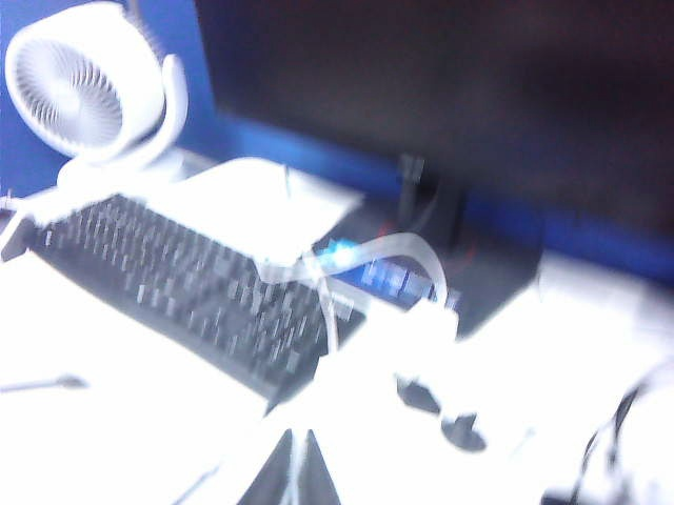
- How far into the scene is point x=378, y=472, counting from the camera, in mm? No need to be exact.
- 338 millimetres
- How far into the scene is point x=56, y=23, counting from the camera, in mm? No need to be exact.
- 677 millimetres
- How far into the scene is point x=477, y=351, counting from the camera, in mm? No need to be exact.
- 462 millimetres
